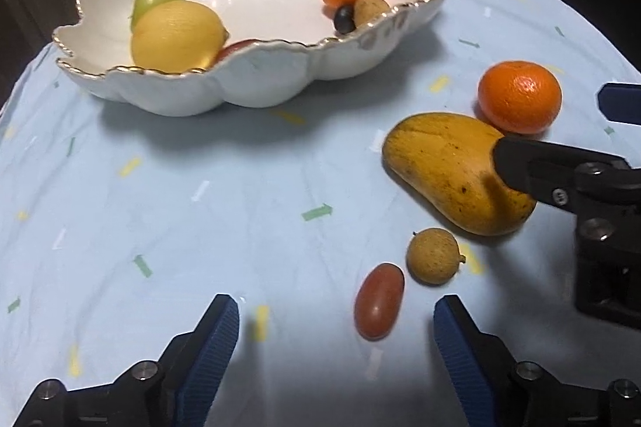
Prompt: If I put my fingers on the right side of the small red oval fruit at (380, 294), from the camera's view, are they between the small red oval fruit at (380, 294) and the tangerine at (519, 94)?
Response: yes

Prompt: Reading the photo row by row from the top, which of the tangerine at (519, 94) or the small yellow-brown fruit at (432, 258) would you reach first?
Response: the tangerine

Prompt: If the small red oval fruit at (380, 294) were packed so it is in the same image column as the tangerine at (519, 94), would that mean pushing it right?
Response: yes

Prompt: With the least rotation, the arm should get the small yellow-brown fruit at (432, 258) off the edge of the image. Should the camera yaw left or right?
Response: left

Prompt: Poking the small yellow-brown fruit at (432, 258) so it moves away from the image's vertical centre line: left or right side?
Response: left

